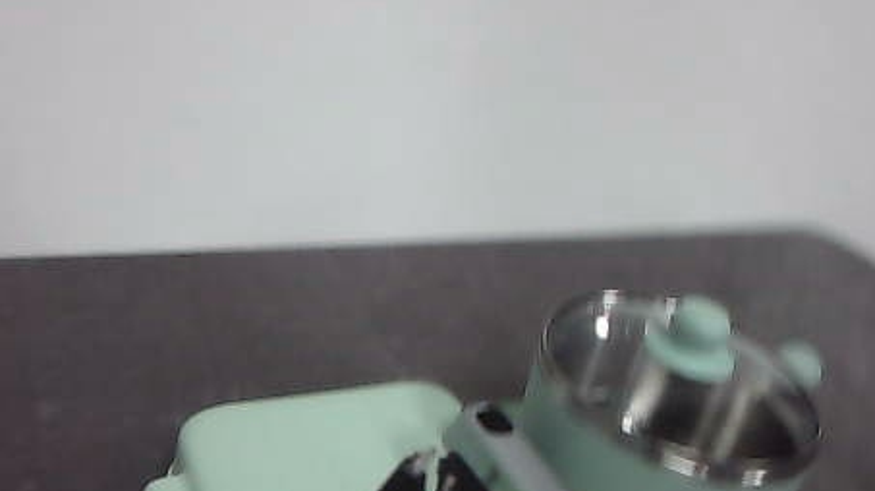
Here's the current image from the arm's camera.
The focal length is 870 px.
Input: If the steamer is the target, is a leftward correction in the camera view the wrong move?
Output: yes
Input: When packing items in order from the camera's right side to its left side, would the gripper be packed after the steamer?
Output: yes
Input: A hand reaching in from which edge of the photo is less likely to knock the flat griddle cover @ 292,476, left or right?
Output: right
